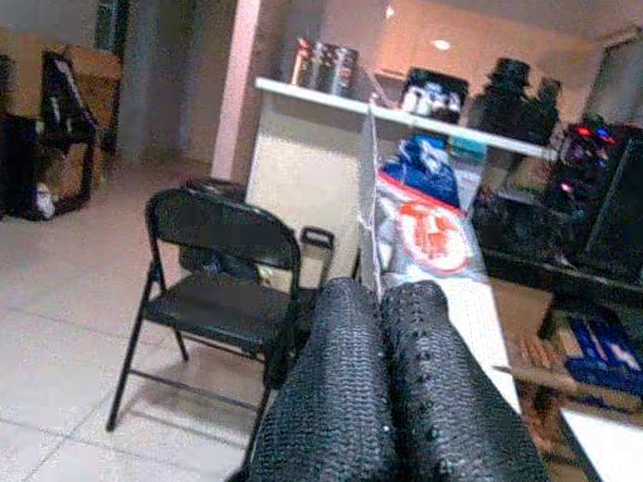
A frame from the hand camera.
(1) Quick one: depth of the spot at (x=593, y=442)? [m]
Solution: 0.53 m
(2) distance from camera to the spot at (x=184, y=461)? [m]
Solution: 1.28 m
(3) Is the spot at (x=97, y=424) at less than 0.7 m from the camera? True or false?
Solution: False
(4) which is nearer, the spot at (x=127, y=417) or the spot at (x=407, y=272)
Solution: The spot at (x=407, y=272)
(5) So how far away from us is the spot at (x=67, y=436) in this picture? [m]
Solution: 1.29 m
